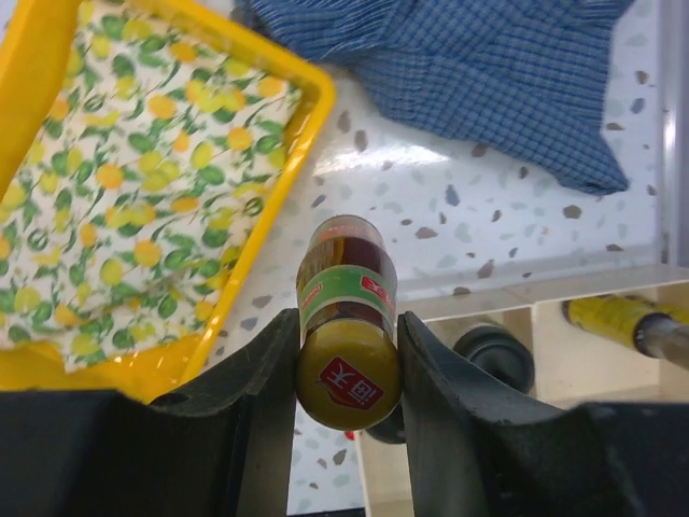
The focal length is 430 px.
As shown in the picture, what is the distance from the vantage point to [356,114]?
400 millimetres

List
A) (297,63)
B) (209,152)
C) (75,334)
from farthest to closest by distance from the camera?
(75,334) > (209,152) > (297,63)

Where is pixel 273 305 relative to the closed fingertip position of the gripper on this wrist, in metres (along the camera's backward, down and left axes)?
(-0.275, 0.022, 0.078)

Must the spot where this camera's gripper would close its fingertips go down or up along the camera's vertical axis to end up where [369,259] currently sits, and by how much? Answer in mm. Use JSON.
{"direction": "up", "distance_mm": 20}

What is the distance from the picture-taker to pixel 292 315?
13.4 cm

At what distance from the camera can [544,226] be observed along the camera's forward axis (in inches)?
16.64

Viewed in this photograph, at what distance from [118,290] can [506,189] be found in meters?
0.37

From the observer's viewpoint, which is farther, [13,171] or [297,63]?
[13,171]

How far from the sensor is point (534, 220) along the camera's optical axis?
42.1 cm

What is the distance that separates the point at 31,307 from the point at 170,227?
156mm

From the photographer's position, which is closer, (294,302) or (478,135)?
(478,135)

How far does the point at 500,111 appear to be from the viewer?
335 mm

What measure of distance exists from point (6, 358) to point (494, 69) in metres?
0.50

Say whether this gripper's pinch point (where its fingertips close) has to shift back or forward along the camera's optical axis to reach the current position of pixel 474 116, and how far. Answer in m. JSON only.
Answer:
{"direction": "forward", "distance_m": 0.189}

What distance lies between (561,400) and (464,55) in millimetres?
356

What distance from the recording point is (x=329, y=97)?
338mm

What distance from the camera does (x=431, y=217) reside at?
0.42m

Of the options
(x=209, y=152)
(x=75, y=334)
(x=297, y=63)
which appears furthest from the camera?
(x=75, y=334)

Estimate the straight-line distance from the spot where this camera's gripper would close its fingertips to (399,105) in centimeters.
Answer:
25.1

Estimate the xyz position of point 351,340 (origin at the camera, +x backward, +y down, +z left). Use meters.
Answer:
(-0.116, 0.021, 0.000)

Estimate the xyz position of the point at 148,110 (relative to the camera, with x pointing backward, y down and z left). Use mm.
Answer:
(-372, -137, 182)

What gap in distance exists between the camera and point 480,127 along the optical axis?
34.2 centimetres

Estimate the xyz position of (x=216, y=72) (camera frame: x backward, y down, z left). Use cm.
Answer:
(-36.9, -16.9, 12.0)

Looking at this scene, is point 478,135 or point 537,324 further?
point 537,324

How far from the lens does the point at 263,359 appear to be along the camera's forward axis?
0.10m

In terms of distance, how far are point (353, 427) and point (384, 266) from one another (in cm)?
6.9

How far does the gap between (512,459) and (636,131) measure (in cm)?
47.2
